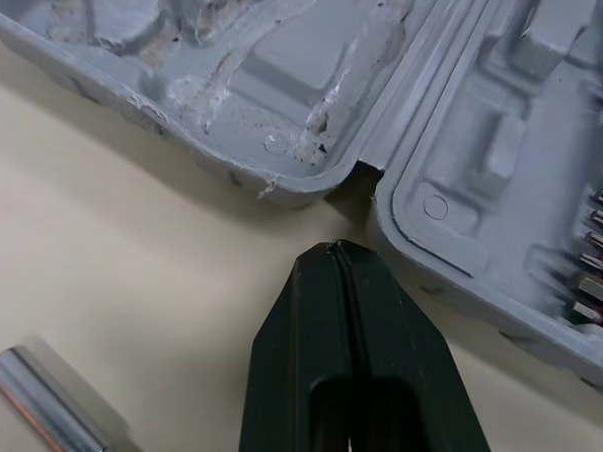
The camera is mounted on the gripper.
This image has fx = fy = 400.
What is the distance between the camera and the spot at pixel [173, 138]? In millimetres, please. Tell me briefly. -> The depth is 98 mm.
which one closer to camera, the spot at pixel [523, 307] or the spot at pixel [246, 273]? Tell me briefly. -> The spot at pixel [523, 307] is in front.
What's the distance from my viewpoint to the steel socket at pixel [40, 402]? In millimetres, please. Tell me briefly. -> Looks like 91 mm.
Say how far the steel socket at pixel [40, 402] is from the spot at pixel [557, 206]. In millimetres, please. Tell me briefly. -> Around 148 mm.
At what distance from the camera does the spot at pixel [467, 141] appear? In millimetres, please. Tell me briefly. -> It's about 120 mm away.
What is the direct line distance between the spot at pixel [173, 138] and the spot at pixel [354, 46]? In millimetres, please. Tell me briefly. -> Roughly 67 mm.
